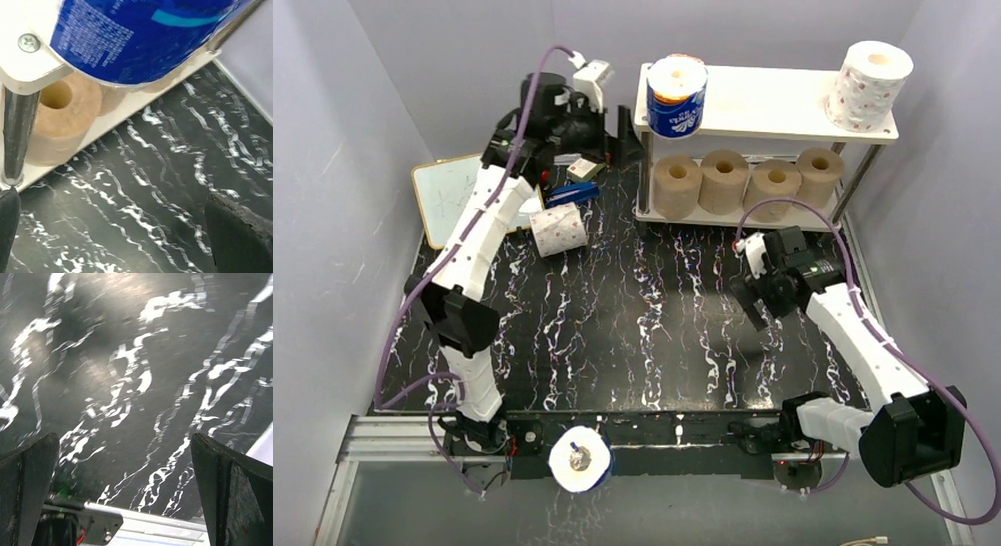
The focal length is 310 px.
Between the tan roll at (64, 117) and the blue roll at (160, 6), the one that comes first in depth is the blue roll.
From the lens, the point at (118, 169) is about 0.542 metres away.
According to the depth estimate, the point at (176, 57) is 0.164 metres from the camera.
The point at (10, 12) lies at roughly 0.170 metres from the camera.
